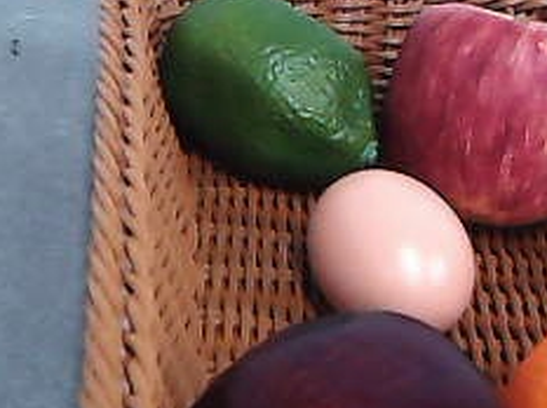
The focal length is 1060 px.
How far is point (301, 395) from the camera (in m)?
0.21
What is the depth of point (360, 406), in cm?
20.5
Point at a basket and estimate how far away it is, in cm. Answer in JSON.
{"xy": [149, 256], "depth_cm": 24.9}
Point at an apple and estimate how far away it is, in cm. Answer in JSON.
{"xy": [498, 106], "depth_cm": 33.0}
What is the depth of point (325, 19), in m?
0.41
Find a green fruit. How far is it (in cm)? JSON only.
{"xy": [268, 85], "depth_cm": 34.8}
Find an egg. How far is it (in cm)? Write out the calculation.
Pixel: (390, 247)
Opposite edges: (308, 228), (476, 263)
Size in pixels = √((476 - 308)² + (263 - 228)²) = 172 px
Actual size ≈ 4.7 cm
Depth = focal length × actual size / size in pixels = 1060 × 4.7 / 172 = 29.0 cm
